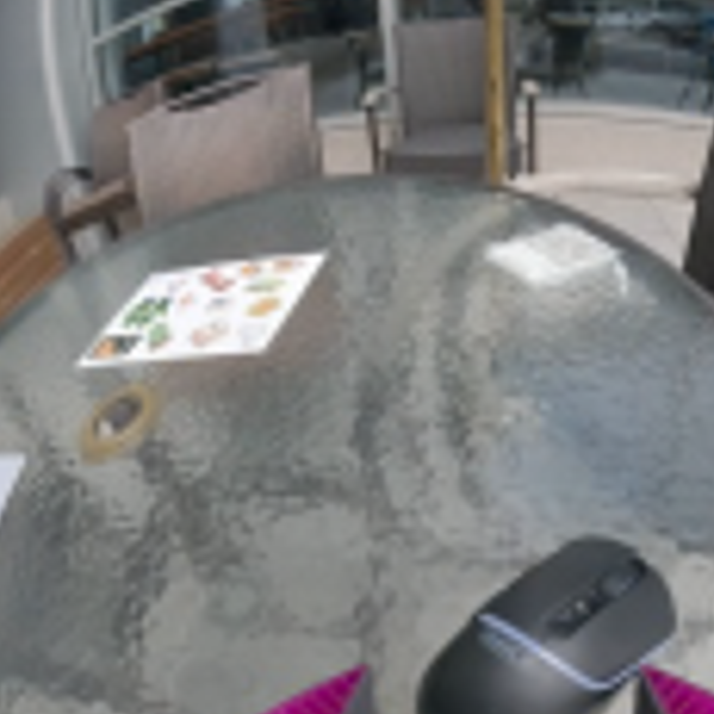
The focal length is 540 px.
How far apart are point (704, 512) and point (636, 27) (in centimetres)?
302.0

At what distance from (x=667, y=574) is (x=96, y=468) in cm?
35.7

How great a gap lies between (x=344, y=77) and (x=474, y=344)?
2956 millimetres

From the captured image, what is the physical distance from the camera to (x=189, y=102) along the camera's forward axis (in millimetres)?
1289

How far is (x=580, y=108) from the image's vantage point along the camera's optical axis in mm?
2356

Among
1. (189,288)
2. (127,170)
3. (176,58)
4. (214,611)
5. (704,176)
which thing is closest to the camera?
(214,611)

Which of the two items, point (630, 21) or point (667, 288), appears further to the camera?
point (630, 21)

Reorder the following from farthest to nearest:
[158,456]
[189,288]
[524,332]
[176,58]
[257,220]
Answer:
1. [176,58]
2. [257,220]
3. [189,288]
4. [524,332]
5. [158,456]

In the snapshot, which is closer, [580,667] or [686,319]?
[580,667]

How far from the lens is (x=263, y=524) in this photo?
0.906ft

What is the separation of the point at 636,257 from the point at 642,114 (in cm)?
243.3

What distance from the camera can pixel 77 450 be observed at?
0.367m

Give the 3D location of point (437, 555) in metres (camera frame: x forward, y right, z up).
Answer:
(0.240, 0.036, -0.092)

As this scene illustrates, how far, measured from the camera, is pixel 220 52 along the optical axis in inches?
117.59

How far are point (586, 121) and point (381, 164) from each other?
1.154 m

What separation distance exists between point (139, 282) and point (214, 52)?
315.6 centimetres

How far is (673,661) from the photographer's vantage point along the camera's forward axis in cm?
17.0

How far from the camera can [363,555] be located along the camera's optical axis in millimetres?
249

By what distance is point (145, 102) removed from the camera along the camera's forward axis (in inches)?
101.13

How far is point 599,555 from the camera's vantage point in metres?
0.188

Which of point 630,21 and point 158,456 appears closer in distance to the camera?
point 158,456

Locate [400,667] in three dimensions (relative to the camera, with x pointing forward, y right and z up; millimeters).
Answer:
(201, 13, -128)

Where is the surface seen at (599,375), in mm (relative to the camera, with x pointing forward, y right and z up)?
(314, 149, -8)
